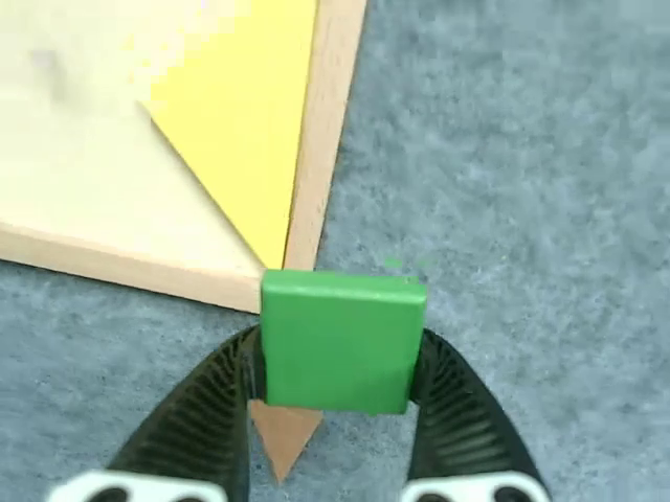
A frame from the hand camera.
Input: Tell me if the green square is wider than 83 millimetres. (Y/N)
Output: N
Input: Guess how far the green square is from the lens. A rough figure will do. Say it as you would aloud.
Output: One hundred nine millimetres
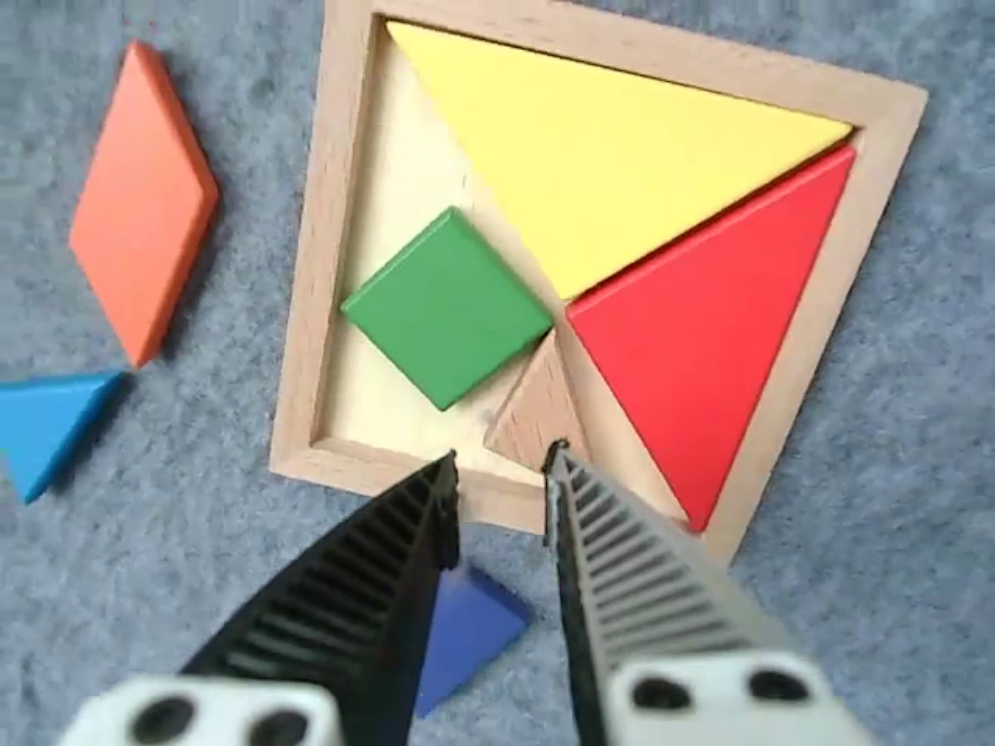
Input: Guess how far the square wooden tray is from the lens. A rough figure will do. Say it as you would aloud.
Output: One hundred sixty-six millimetres
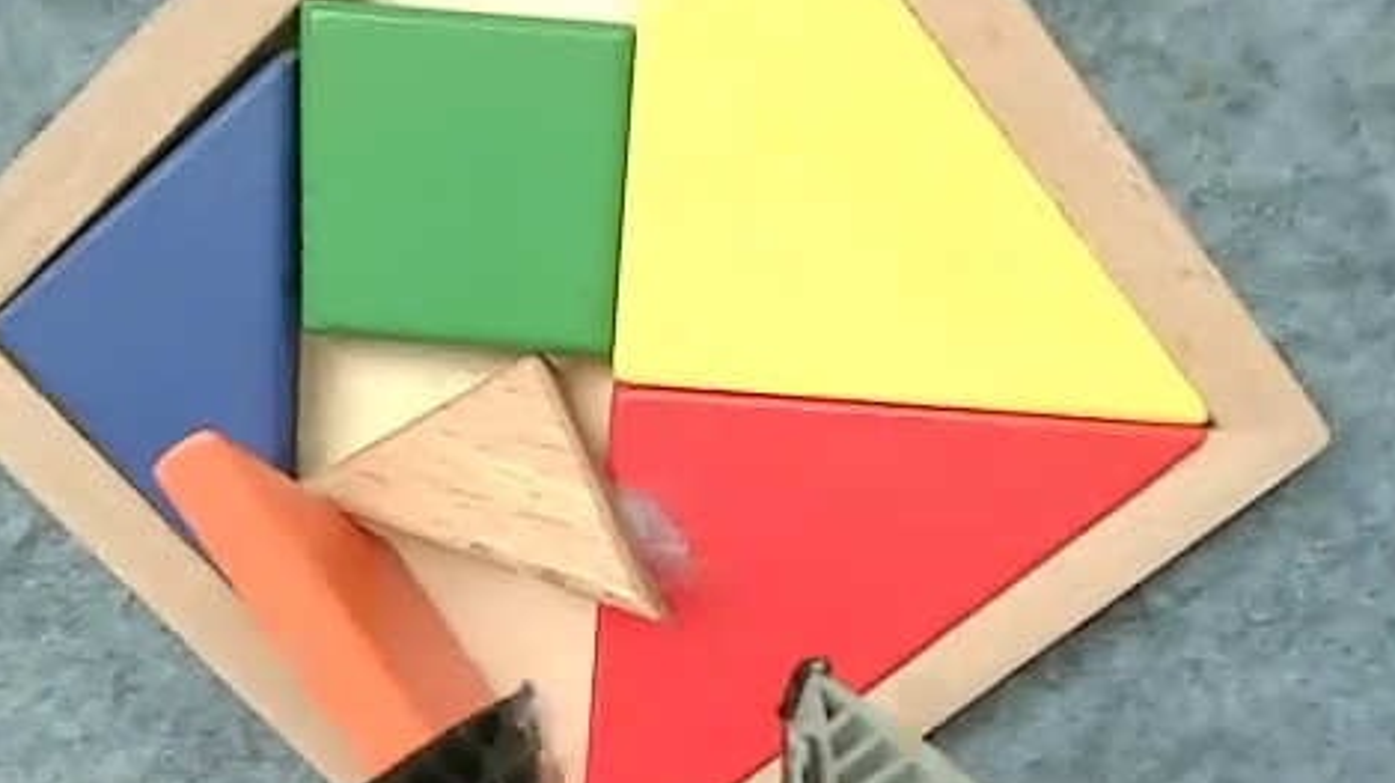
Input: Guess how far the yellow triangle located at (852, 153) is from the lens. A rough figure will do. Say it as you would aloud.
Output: One hundred forty-six millimetres
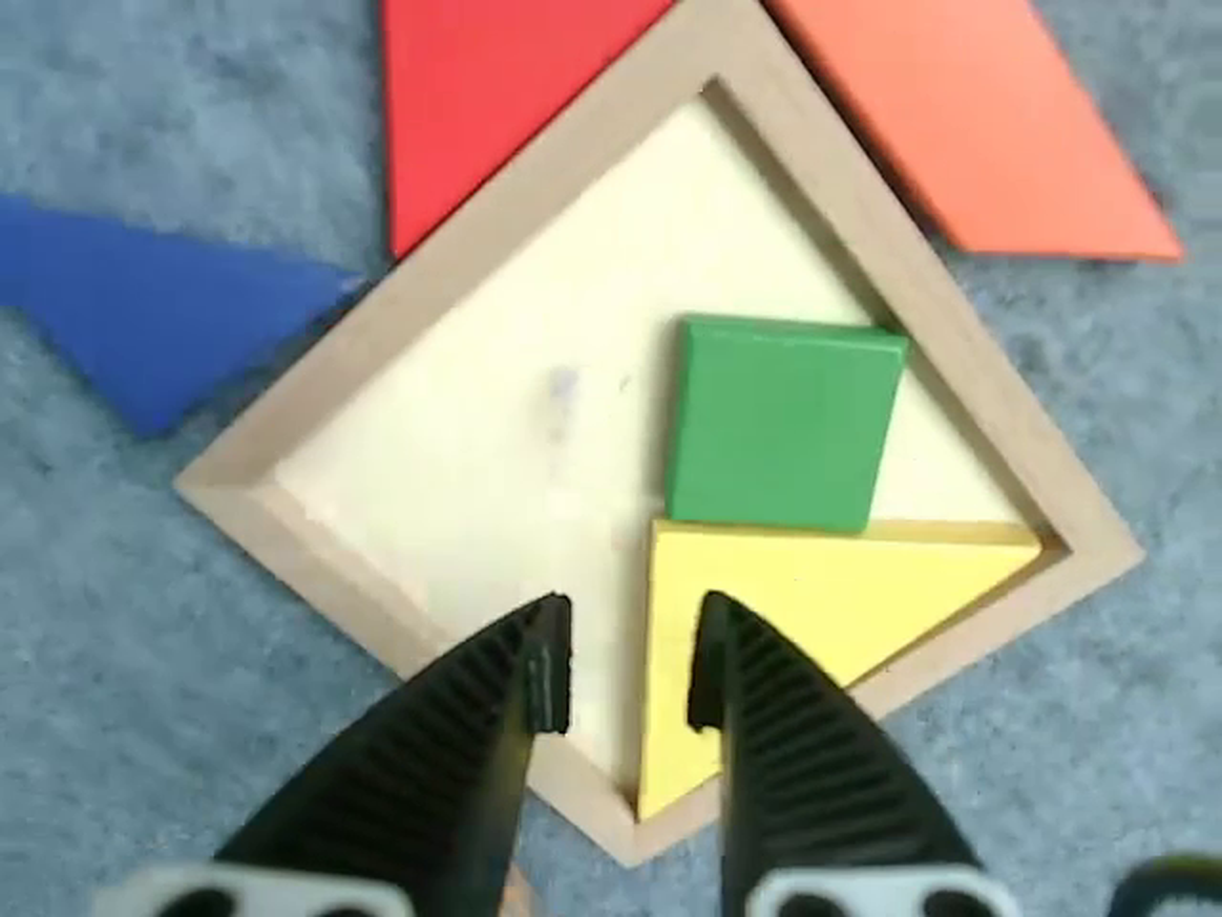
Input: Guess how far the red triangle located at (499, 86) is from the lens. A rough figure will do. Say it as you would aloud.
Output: One hundred twenty-one millimetres
